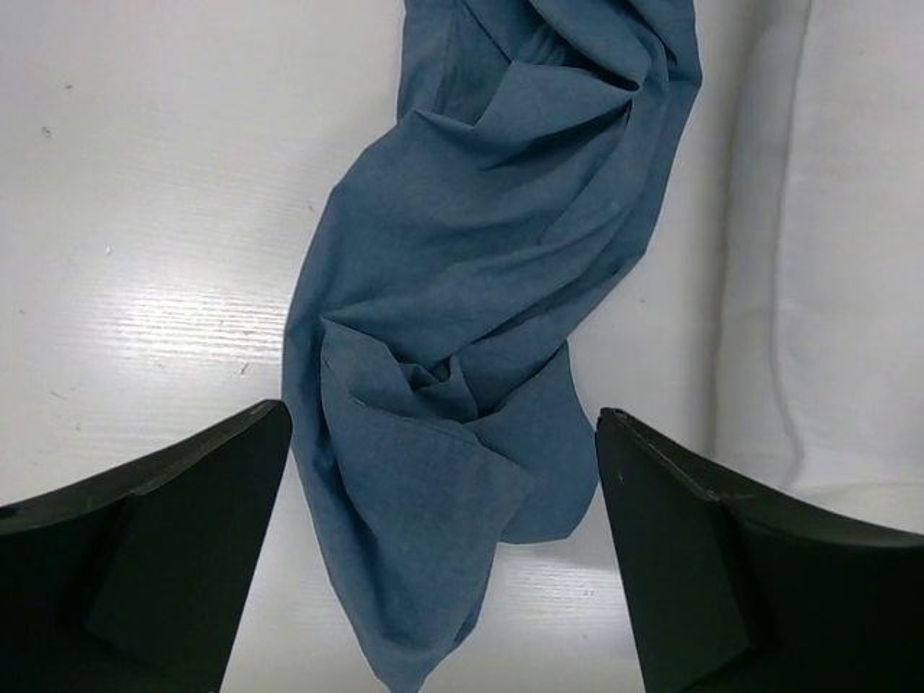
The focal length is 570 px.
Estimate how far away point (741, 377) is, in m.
0.454
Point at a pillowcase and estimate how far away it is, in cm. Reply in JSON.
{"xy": [478, 288], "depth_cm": 36.2}
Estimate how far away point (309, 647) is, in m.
0.394
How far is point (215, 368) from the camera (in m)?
0.380
